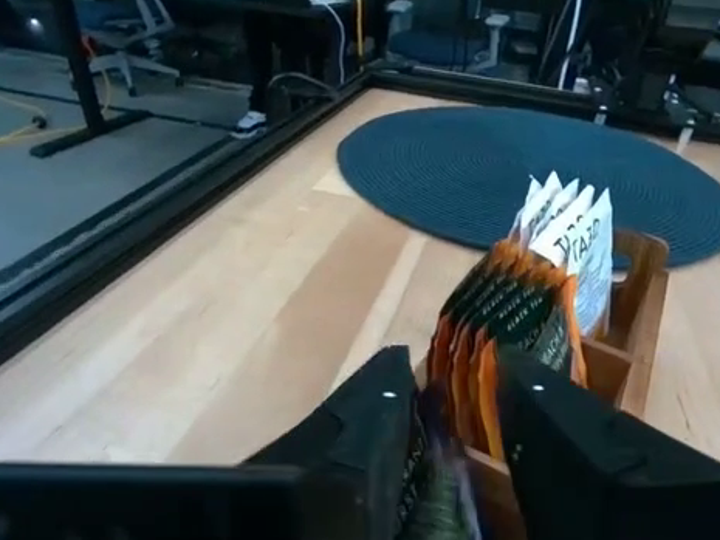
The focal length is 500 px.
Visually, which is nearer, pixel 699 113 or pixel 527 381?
pixel 527 381

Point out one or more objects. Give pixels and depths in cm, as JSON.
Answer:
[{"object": "dark green sachet", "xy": [438, 480], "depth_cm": 13.1}]

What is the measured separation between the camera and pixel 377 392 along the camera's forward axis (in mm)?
77

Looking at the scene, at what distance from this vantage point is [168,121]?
293.6cm

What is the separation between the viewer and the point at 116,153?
8.284ft

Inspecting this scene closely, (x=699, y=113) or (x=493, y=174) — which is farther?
(x=699, y=113)

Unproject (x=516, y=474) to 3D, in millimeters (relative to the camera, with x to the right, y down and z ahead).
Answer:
(28, 36, 86)

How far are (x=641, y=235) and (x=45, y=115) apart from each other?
3335mm

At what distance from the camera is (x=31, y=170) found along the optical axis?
233.5cm

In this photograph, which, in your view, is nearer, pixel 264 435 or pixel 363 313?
pixel 264 435

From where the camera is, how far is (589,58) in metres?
0.85

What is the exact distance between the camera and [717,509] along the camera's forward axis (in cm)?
3.8

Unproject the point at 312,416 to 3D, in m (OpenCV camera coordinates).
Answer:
(-0.006, 0.020, 0.070)

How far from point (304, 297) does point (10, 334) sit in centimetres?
13.8

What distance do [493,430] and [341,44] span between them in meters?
2.04

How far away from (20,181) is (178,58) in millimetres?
1705

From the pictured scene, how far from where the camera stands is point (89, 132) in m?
2.70

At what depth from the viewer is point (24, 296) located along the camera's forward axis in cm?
25.4
